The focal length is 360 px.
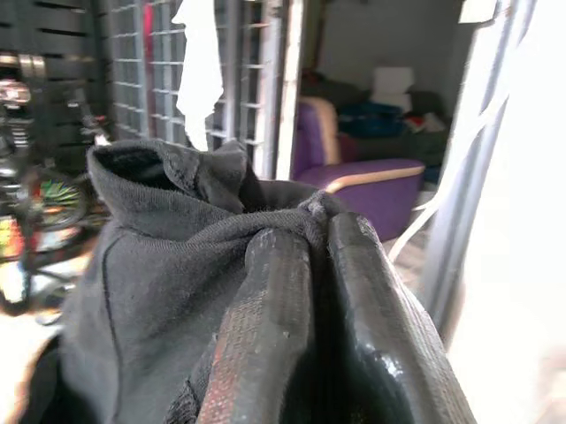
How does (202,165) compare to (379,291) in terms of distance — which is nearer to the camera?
(379,291)

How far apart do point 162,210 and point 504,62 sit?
2.244 ft

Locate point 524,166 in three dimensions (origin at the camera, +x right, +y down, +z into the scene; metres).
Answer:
(0.427, -0.072, 0.632)

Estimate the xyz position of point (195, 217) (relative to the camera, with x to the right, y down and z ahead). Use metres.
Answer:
(-0.025, 0.003, 0.103)

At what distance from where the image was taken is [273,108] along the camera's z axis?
1206 mm

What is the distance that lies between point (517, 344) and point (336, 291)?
2.608ft

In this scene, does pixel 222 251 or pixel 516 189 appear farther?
pixel 516 189

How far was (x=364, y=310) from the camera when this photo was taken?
59 mm

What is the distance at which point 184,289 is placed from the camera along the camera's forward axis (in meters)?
0.100

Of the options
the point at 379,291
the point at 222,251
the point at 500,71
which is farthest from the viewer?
the point at 500,71

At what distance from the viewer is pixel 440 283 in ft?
2.483

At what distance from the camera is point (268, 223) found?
0.088m

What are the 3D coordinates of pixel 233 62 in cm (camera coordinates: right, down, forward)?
(-16.9, -49.1, 120.9)

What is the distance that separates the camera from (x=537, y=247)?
63.8cm

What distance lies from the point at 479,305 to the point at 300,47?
2.974 ft

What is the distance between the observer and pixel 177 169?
0.109 m

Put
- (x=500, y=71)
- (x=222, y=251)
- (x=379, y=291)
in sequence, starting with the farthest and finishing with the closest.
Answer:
(x=500, y=71), (x=222, y=251), (x=379, y=291)

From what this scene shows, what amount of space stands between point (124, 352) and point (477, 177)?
2.309 feet

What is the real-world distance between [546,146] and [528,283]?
0.822 ft

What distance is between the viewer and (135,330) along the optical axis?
11.0 centimetres

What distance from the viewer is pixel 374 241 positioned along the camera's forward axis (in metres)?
0.078

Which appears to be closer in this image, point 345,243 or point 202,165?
point 345,243
